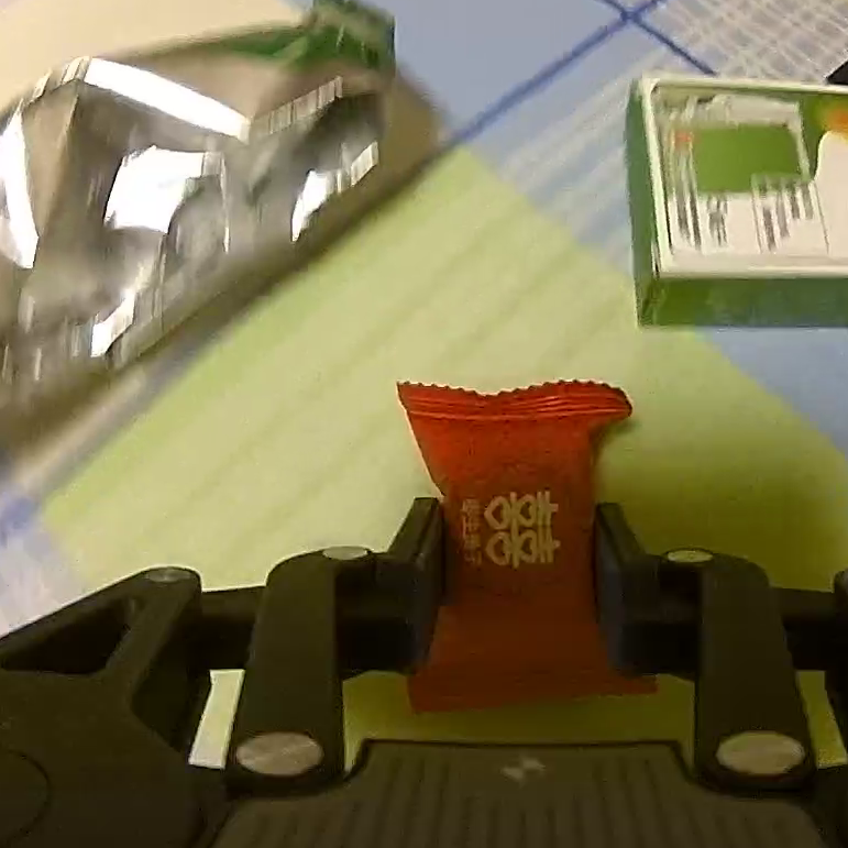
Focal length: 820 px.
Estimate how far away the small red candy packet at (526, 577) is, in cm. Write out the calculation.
Physical size ~ 5.9 cm
Edges: (520, 388), (531, 703)
Size in pixels = sqrt((531 - 520)**2 + (703 - 388)**2) = 315 px
Depth = focal length * physical size / size in pixels = 820 * 5.9 / 315 = 15.4 cm
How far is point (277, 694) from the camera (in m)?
0.07
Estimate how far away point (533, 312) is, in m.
0.19
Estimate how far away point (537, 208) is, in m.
0.21
